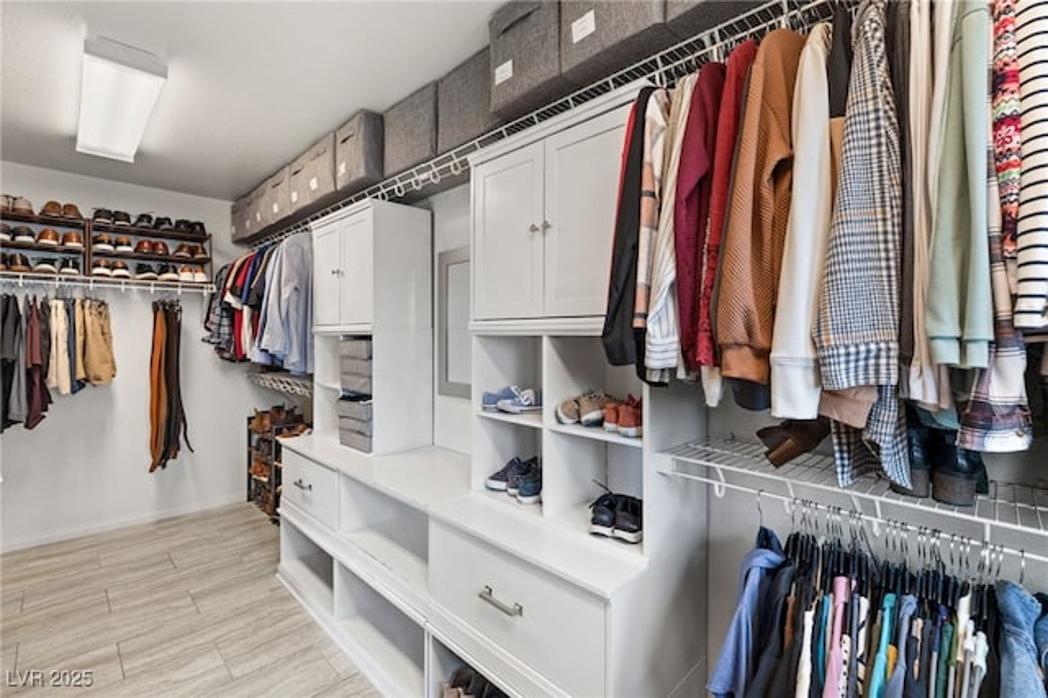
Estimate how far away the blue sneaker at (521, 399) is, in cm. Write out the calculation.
Edges: (495, 405), (540, 405)
Real size across the line of sight ~ 15.9 cm
Size in the image = 540 - 495 = 45 px
Focal length ~ 500 px
Depth = focal length * real size / size in the image = 500 * 15.9 / 45 = 176.7 cm
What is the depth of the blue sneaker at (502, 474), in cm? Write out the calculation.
Edges: (517, 457), (492, 491)
Real size across the line of sight ~ 15.1 cm
Size in the image = sqrt((517 - 492)**2 + (491 - 457)**2) = 42 px
Depth = focal length * real size / size in the image = 500 * 15.1 / 42 = 179.8 cm
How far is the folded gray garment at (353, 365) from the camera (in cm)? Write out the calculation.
Edges: (339, 365), (372, 367)
Real size across the line of sight ~ 16.6 cm
Size in the image = sqrt((372 - 339)**2 + (367 - 365)**2) = 33 px
Depth = focal length * real size / size in the image = 500 * 16.6 / 33 = 251.5 cm
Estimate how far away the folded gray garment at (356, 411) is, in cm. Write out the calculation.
Edges: (337, 410), (372, 410)
Real size across the line of sight ~ 17.6 cm
Size in the image = 372 - 337 = 35 px
Depth = focal length * real size / size in the image = 500 * 17.6 / 35 = 251.4 cm
